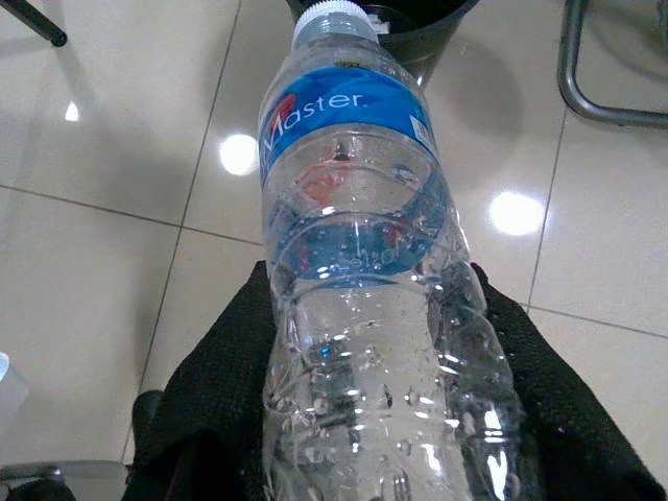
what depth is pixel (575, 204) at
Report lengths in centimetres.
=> About 66.0 centimetres
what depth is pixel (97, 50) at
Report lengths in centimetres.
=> About 70.0 centimetres
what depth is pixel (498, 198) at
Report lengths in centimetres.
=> About 66.6 centimetres
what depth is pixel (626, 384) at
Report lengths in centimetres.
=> About 62.9 centimetres
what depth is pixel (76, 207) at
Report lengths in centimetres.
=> About 67.7 centimetres
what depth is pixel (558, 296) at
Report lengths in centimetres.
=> About 64.9 centimetres
